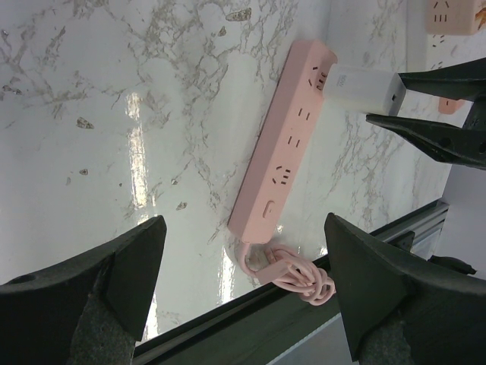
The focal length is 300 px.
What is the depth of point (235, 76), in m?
0.258
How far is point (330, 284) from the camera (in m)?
0.434
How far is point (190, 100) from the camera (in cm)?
23.9
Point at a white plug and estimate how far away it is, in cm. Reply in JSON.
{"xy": [363, 90], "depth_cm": 24.7}
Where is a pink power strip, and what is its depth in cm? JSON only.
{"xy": [296, 106], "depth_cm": 27.5}
